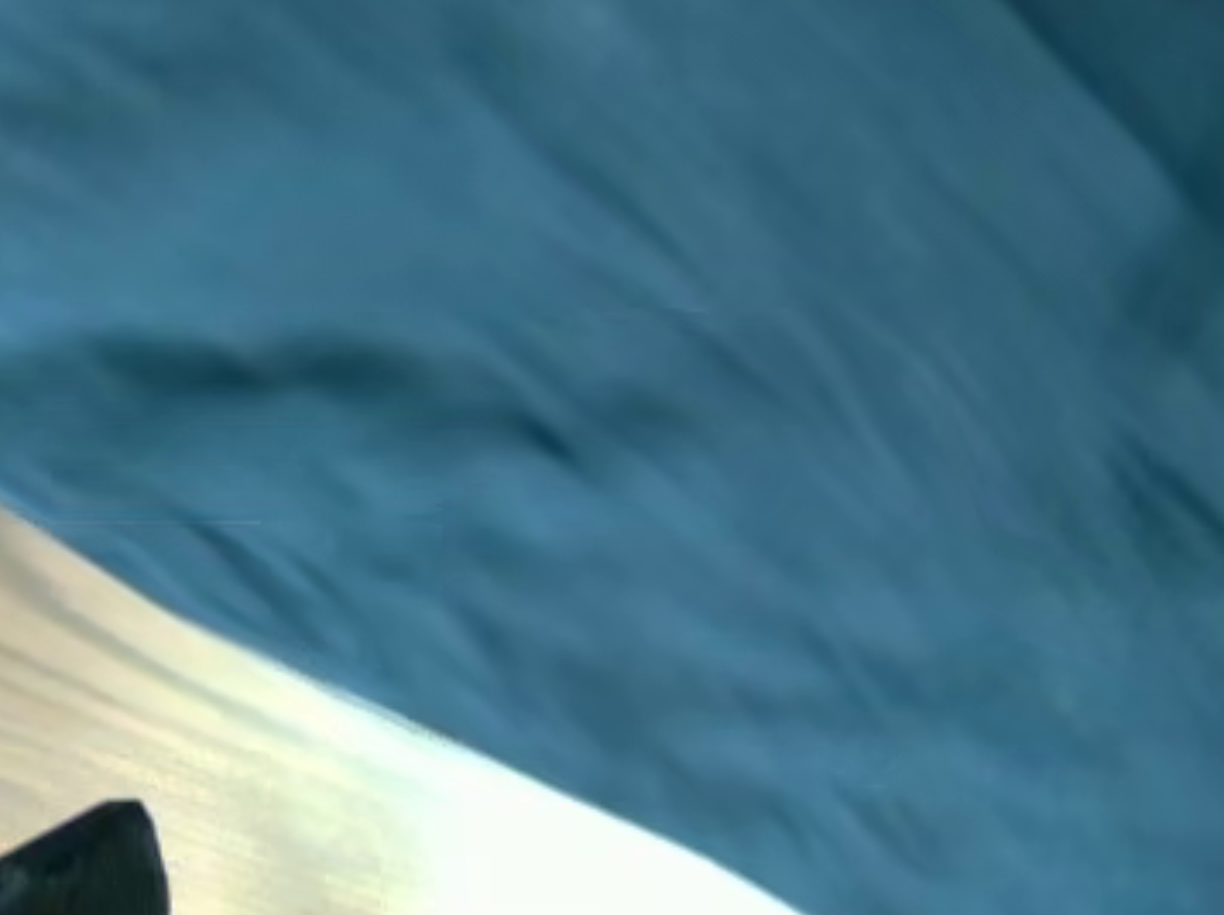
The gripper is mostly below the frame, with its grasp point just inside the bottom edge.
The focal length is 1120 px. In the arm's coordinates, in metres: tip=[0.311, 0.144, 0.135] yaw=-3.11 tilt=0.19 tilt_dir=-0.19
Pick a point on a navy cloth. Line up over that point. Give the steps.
Navy cloth: pixel (941, 351)
Where the gripper would land: (838, 386)
Gap right in the image ≈ 0.019 m
Gap up in the image ≈ 0.009 m
Image right, in the arm's axes = (cos(yaw), sin(yaw)) = (cos(-3.11), sin(-3.11)) = (-1.000, -0.032)
Image up, in the arm's axes = (-sin(yaw), cos(yaw)) = (0.032, -1.000)
Move = gap right × image right + gap up × image up = 0.019 × (-1.000, -0.032) + 0.009 × (0.032, -1.000) = (-0.019, -0.010) m
Goal = tip + move = (0.311, 0.144) + (-0.019, -0.010) = (0.292, 0.134) m
Length of the move = √((-0.019)² + (-0.010)²) = 0.021 m
Lined up before moving (within 0.02 m)? 0.021 ≥ 0.02, so no
